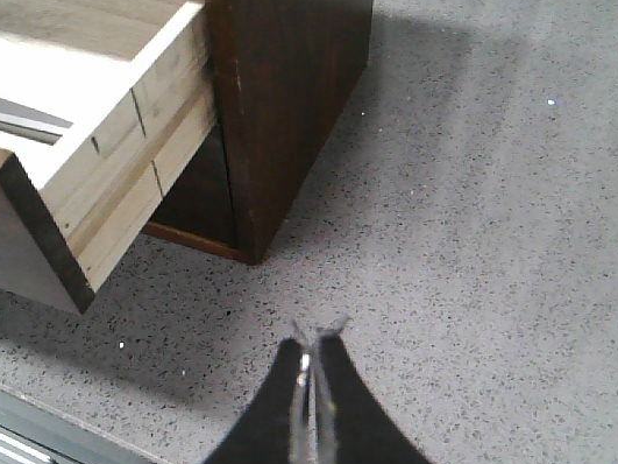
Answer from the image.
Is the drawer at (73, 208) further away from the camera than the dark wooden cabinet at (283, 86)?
no
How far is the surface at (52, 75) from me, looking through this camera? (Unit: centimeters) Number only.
30.4
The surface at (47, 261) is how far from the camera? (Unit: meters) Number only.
0.191
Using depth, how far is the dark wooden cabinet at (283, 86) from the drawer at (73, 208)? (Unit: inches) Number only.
6.1
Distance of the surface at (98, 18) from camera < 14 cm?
no
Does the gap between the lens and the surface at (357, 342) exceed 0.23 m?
yes
